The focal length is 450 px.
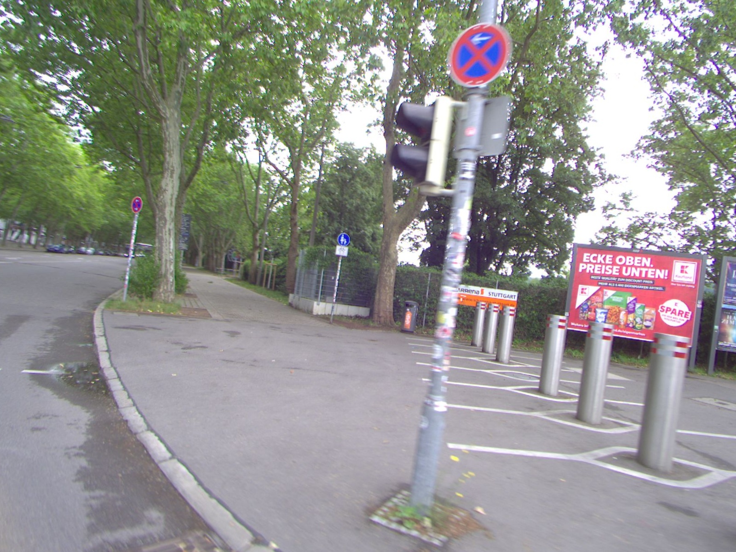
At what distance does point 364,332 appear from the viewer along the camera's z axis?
13610 millimetres

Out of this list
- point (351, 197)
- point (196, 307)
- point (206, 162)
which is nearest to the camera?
point (196, 307)

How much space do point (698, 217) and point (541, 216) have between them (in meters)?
20.1

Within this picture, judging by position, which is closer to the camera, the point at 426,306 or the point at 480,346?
the point at 480,346

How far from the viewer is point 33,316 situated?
999 cm

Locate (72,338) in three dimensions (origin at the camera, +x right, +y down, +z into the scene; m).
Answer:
(-5.04, 1.04, 8.12)

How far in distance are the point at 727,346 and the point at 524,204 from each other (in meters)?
12.2

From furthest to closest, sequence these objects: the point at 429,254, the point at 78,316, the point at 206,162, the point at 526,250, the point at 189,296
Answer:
the point at 429,254 > the point at 526,250 > the point at 206,162 > the point at 189,296 > the point at 78,316

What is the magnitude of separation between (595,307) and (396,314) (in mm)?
6937

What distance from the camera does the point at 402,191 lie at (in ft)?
88.7

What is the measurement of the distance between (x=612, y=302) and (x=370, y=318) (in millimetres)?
9020

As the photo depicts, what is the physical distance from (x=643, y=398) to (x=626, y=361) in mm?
6424

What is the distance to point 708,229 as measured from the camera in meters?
31.5

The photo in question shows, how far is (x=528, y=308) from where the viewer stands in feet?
52.0

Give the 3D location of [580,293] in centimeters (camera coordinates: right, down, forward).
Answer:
(686, 55, 1421)

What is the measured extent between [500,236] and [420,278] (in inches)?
392

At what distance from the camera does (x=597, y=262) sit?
14.1 metres

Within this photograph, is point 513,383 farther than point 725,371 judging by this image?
No

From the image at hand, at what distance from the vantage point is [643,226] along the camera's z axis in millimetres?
32985

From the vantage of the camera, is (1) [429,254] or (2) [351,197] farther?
(2) [351,197]

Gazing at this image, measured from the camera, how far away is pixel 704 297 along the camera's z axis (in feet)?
46.0

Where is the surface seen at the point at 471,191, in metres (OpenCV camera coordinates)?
(0.70, -0.55, 3.03)

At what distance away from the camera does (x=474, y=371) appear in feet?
28.3
